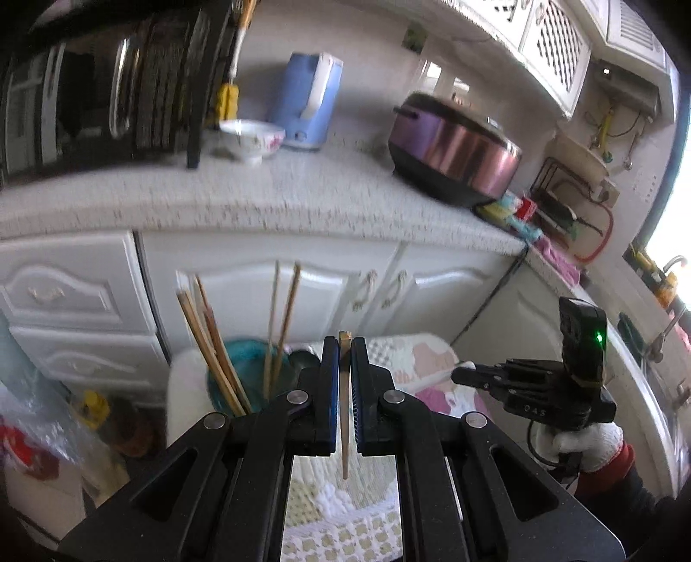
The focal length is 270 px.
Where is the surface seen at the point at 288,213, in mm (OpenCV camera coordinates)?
(-70, -92, 341)

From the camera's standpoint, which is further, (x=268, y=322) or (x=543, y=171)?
(x=543, y=171)

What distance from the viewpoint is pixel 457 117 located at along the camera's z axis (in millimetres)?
433

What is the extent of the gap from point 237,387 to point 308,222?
234mm

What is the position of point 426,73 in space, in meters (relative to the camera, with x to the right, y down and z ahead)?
(0.279, -0.684, 0.641)

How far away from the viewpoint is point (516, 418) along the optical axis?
613 mm

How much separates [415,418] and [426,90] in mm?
954

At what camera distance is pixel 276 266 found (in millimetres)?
425

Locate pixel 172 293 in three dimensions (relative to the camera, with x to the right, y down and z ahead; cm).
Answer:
(-28.5, 1.9, 38.5)

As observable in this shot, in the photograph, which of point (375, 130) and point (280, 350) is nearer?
point (280, 350)

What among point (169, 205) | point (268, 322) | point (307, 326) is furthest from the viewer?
point (307, 326)

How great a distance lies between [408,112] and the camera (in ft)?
1.742

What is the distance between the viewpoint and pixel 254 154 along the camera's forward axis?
1.327ft

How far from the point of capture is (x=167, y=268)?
35.1cm

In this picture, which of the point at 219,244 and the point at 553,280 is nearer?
the point at 219,244

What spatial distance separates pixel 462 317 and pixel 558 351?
33.5 cm

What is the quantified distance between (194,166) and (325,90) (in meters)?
0.347

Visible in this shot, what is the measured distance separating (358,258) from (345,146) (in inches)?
18.88

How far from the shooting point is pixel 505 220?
2.255 ft

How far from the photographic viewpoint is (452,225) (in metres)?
0.470

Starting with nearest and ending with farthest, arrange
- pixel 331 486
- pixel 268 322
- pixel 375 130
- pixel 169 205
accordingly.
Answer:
pixel 169 205, pixel 331 486, pixel 268 322, pixel 375 130

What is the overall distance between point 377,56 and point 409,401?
2.857 ft

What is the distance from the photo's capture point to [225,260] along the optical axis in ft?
1.252
